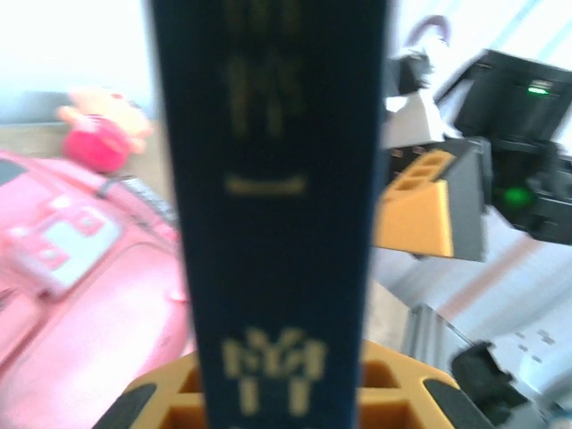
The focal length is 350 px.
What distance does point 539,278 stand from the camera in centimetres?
70.6

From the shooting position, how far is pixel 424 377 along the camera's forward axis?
6.3 cm

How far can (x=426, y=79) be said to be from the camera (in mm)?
208

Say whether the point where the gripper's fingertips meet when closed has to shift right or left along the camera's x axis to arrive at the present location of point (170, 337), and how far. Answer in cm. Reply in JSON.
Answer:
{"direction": "left", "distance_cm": 11.5}

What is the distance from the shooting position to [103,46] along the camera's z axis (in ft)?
2.08

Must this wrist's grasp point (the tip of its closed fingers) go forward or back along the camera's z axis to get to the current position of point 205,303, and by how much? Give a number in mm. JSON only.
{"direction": "back", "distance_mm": 47}

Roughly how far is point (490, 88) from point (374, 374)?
227mm

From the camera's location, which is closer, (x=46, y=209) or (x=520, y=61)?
(x=520, y=61)

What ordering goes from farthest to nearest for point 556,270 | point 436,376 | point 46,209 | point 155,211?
point 556,270 → point 155,211 → point 46,209 → point 436,376

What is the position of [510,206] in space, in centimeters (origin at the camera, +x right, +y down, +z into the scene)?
(16.8, -0.6, 25.6)

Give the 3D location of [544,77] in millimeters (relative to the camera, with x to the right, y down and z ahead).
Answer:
(167, -87, 221)

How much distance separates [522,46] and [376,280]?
1.811 ft

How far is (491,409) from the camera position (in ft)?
1.48

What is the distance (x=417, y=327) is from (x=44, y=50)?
0.84 m

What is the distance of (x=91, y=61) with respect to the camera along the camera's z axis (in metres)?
0.64

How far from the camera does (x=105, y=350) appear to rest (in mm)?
303

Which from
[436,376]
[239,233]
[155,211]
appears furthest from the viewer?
[155,211]

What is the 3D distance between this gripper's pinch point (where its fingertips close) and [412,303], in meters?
0.82

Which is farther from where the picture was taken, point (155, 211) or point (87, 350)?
point (155, 211)

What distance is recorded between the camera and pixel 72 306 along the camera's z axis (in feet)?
1.04

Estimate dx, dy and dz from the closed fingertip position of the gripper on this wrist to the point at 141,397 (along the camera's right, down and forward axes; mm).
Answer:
(-26, -3, -33)

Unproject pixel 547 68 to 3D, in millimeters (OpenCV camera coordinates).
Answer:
(167, -92, 219)

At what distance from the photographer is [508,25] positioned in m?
0.61

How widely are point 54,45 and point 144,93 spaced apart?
0.25 metres

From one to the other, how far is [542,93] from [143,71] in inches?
29.48

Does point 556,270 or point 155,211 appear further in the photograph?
point 556,270

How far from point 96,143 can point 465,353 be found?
61.1 cm
